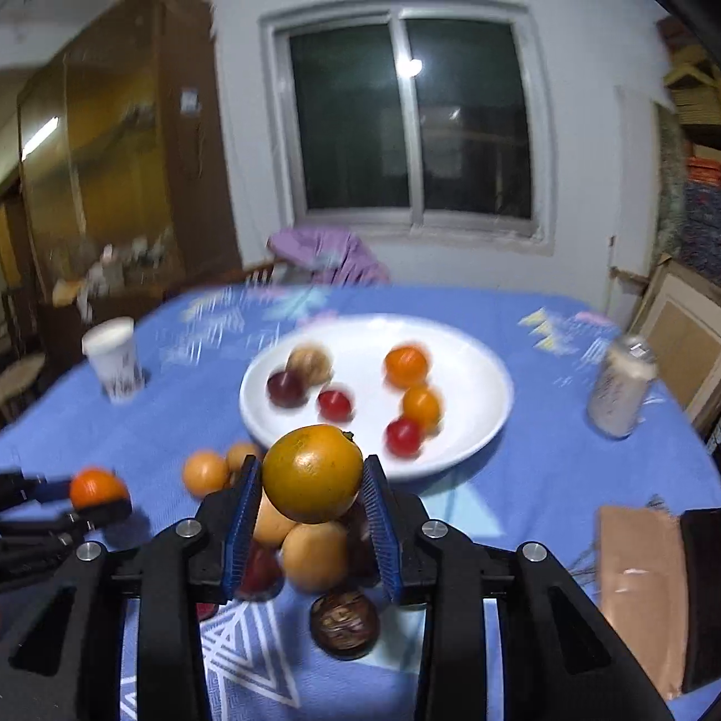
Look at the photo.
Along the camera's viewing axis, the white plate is 32.6 centimetres out.
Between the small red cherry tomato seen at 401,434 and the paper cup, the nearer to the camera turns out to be the small red cherry tomato.
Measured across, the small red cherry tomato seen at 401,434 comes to 2.9 centimetres.
